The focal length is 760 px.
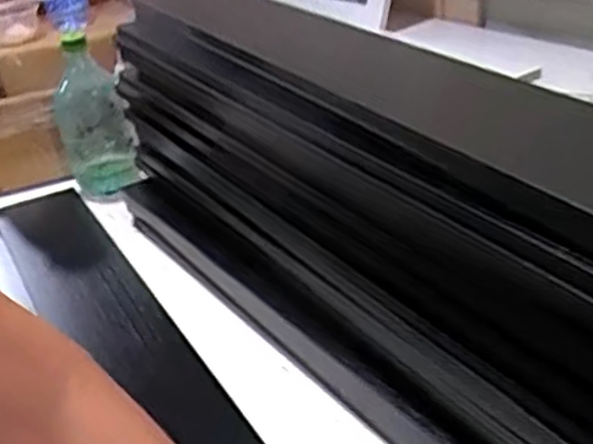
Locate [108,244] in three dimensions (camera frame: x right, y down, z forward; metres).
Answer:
(-0.202, 0.024, 0.828)

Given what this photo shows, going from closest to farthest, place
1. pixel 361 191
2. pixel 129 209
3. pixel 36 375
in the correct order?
pixel 36 375 < pixel 361 191 < pixel 129 209

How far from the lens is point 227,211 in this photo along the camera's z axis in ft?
2.269

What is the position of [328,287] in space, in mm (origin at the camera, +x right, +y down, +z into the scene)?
(24, 50, 576)

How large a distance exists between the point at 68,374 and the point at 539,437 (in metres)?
0.250

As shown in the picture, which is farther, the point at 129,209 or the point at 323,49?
the point at 129,209

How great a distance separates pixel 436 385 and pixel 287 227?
174mm

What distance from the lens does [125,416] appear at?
355 mm

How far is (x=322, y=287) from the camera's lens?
585mm

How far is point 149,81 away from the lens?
78.5 centimetres

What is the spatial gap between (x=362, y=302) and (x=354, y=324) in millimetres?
38

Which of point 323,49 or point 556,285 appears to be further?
point 323,49

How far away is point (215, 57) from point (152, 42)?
0.125 m

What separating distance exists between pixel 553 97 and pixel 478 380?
176 mm

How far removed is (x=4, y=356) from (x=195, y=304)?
0.492 meters

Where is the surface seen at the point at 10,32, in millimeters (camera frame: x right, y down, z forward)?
(-687, -456, 1854)

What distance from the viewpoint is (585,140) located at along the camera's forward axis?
464 millimetres

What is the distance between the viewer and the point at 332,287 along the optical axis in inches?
22.44

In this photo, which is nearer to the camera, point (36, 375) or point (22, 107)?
point (36, 375)

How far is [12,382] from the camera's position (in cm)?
31.8

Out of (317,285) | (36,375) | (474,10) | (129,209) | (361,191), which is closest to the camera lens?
(36,375)

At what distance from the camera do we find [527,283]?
0.370m

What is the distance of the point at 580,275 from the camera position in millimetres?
333
